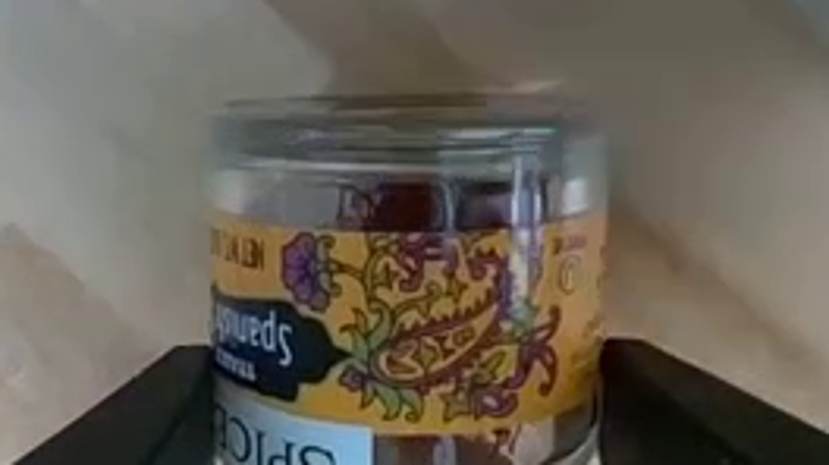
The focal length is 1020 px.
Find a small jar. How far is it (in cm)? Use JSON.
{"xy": [409, 212], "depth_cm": 8.7}
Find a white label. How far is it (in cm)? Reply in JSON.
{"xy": [290, 454], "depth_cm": 9.3}
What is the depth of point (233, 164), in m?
0.096
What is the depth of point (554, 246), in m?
0.091
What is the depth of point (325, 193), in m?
0.088
